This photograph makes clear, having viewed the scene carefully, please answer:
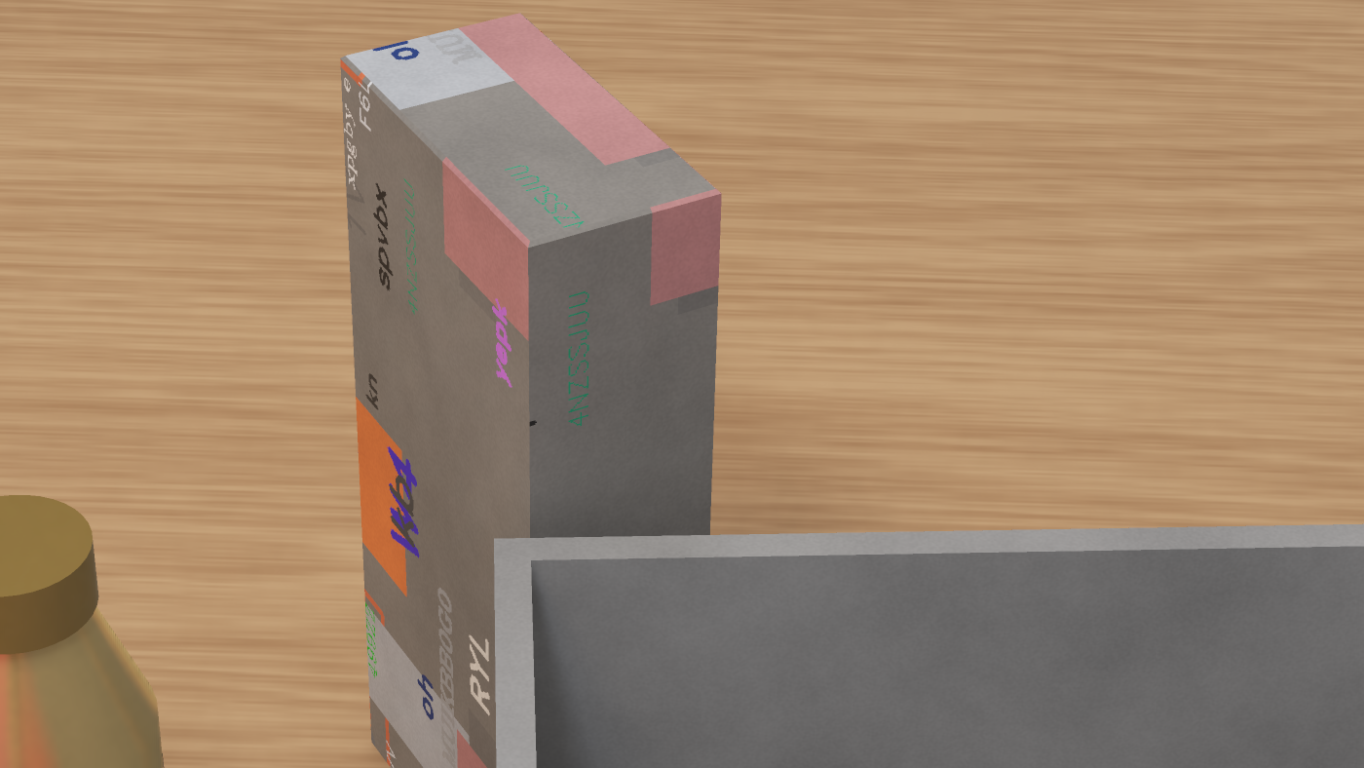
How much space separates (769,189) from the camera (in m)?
0.93

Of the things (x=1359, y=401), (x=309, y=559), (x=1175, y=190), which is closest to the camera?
(x=309, y=559)

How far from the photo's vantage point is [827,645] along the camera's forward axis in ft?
1.96

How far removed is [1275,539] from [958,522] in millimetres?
206

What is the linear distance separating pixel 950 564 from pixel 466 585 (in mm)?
106

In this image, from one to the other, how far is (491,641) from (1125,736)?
12.9 centimetres

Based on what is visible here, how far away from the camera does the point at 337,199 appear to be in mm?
917

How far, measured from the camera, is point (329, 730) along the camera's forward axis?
72.1 cm

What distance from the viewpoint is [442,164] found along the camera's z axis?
1.915 feet

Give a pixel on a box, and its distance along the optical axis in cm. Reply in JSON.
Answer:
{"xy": [511, 349], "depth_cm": 57.9}

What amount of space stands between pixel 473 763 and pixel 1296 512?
0.25 m

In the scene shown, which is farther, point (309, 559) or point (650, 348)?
point (309, 559)

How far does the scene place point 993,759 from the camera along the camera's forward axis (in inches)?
24.24

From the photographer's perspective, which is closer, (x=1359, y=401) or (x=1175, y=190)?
(x=1359, y=401)

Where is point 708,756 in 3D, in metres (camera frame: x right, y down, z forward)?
(0.005, 0.073, 0.611)

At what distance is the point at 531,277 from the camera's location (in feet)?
1.85

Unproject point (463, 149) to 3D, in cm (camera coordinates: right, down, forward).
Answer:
(-4.1, -4.4, 58.6)

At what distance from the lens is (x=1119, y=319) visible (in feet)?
2.86
